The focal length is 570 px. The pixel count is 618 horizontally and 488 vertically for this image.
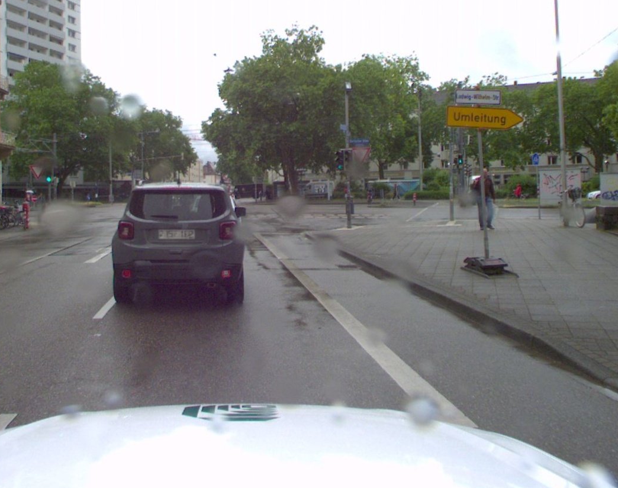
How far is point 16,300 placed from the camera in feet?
25.7

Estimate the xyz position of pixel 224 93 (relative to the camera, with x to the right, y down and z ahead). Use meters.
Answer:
(-10.58, -17.64, 66.15)

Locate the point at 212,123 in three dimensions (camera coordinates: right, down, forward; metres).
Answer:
(-12.18, -14.40, 67.46)

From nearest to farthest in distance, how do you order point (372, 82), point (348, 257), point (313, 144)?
point (348, 257), point (372, 82), point (313, 144)

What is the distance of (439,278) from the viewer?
9.59m

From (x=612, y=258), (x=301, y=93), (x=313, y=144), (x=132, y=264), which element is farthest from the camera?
(x=313, y=144)

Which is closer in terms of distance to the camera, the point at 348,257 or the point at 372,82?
the point at 348,257

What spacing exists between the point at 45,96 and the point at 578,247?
76465mm

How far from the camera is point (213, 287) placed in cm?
713

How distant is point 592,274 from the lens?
30.4 feet

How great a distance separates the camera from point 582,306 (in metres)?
7.18

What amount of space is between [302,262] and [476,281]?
4127 mm

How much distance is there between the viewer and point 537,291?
8.08m

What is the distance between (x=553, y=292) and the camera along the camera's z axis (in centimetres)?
803

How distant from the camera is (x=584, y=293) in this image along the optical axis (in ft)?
26.0

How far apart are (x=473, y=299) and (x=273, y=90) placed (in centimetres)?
5797

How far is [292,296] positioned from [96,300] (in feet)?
9.20

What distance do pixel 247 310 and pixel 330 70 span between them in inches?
2301

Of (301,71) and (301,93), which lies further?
(301,71)

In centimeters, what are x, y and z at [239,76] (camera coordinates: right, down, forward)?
(-904, -2049, 6877)

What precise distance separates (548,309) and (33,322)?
5.96 metres

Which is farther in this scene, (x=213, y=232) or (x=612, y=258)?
(x=612, y=258)

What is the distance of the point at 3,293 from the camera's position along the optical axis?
8596 millimetres
